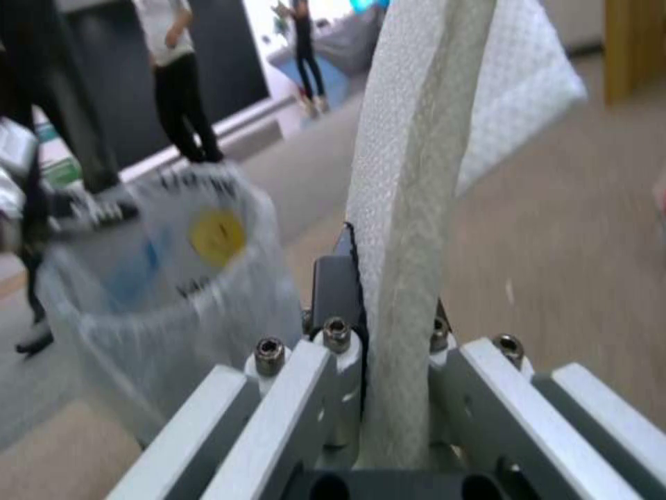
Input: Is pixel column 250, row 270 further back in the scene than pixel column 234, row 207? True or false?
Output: False
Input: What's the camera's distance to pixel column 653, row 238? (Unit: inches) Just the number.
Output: 19.4
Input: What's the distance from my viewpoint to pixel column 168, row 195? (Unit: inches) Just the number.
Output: 17.4
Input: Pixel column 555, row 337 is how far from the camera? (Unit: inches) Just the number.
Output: 17.2
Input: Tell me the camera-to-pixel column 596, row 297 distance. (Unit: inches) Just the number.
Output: 18.0
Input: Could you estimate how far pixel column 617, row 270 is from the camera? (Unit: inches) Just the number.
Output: 18.7
